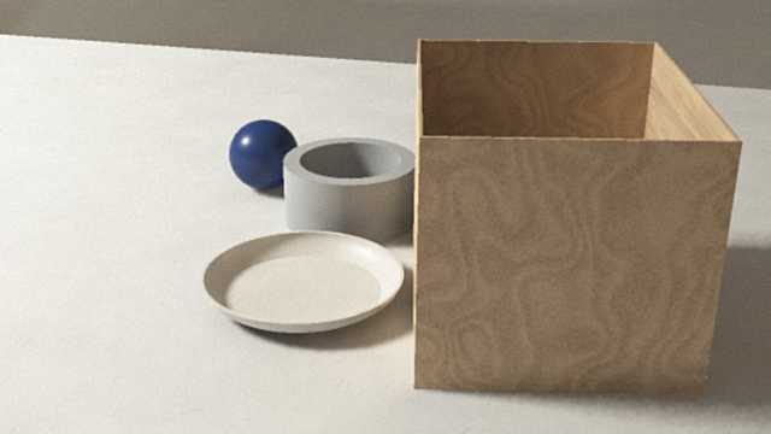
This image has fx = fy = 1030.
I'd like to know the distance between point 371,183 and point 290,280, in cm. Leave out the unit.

9.3

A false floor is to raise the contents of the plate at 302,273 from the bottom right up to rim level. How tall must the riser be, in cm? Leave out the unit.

1.3

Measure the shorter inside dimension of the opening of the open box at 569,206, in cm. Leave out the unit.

15.7

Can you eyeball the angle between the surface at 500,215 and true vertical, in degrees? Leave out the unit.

0

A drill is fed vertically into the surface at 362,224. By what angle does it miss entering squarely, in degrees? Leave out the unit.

90

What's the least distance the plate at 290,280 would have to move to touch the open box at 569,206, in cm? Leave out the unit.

0.7

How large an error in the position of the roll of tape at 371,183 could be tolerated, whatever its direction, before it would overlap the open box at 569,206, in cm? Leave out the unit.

1.0

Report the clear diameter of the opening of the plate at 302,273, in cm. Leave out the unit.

12.7

